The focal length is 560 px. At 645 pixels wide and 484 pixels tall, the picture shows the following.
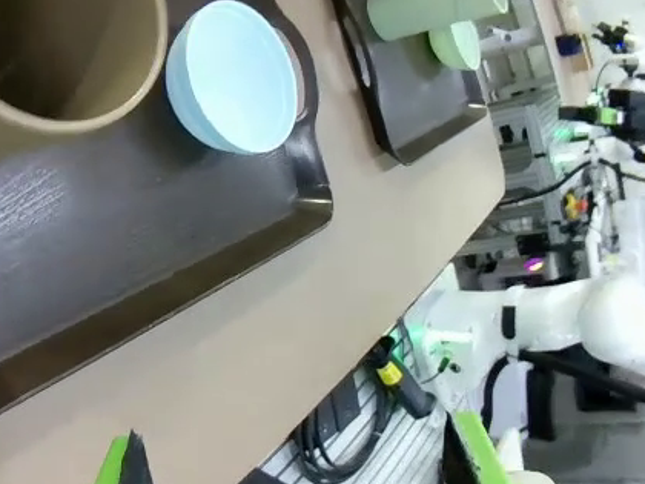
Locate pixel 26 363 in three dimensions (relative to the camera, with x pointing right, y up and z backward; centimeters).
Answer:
(-16.2, -6.9, -27.3)

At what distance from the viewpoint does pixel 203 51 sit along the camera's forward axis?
1.121ft

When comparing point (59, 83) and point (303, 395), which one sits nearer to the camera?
point (59, 83)

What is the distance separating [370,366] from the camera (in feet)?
2.75

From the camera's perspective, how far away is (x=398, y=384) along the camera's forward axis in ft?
2.73

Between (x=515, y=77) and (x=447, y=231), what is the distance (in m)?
3.93

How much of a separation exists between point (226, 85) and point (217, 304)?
0.16 metres

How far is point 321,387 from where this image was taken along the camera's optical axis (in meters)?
0.51

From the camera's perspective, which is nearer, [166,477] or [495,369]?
[166,477]

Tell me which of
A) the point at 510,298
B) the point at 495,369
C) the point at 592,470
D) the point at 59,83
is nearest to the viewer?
the point at 59,83

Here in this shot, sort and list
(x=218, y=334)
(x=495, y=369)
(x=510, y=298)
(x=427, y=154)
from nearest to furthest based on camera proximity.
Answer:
(x=218, y=334), (x=427, y=154), (x=510, y=298), (x=495, y=369)

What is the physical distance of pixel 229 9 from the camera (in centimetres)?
36.8

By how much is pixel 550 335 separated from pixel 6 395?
0.83 meters

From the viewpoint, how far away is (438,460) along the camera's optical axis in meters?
1.00

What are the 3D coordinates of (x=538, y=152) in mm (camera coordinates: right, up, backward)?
(915, 367, -2212)

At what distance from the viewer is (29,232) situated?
29.1cm

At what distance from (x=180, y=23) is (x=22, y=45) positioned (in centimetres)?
19.6

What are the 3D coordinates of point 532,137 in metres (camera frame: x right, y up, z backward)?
(0.896, 0.435, -2.226)

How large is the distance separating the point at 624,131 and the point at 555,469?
11.180 ft

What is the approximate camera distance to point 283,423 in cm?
45.8

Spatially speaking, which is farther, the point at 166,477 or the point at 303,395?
the point at 303,395

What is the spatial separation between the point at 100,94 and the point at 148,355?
212mm

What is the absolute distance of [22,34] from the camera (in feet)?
0.72
